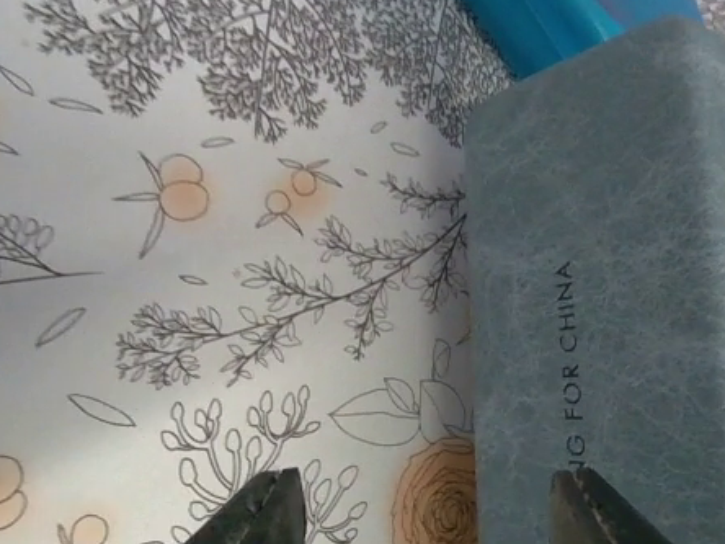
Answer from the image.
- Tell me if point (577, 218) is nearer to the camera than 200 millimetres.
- yep
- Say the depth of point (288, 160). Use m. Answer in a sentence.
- Point (288, 160) sits 0.174 metres from the camera.
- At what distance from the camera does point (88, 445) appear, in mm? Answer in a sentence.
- The distance between the lens and point (88, 445) is 144 millimetres.
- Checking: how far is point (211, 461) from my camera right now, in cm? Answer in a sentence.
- The distance between the lens and point (211, 461) is 15.5 centimetres.
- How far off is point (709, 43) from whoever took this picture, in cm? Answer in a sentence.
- Point (709, 43) has a depth from the camera of 13.3 centimetres.
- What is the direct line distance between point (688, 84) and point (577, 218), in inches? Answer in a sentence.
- The distance separating point (688, 84) and point (577, 218) is roughly 1.3 inches.
